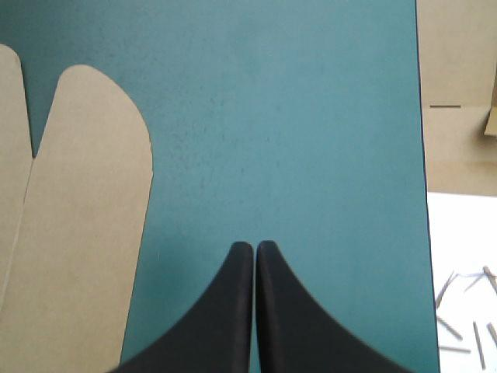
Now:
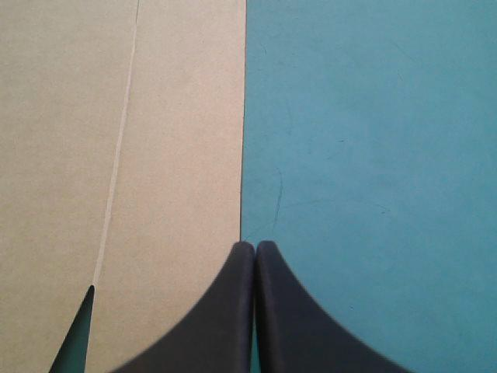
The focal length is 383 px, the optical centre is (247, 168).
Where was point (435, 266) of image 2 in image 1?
out of view
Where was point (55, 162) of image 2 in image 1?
out of view
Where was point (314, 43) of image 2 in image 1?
[204, 258]
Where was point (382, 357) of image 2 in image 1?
on the gripper
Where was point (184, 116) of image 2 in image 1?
[57, 336]
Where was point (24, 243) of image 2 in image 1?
out of view
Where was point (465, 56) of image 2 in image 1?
[330, 288]
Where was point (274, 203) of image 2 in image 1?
out of view
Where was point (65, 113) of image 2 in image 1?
out of view
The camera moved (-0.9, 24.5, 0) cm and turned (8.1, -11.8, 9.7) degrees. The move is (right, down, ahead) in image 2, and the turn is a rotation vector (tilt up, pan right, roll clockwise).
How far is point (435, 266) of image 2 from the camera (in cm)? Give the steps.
Same point in image 1: out of view, so can't triangulate
Estimated depth ≈ 27.2 cm
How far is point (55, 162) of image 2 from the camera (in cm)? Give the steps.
Same point in image 1: out of view, so can't triangulate
Estimated depth ≈ 30.3 cm
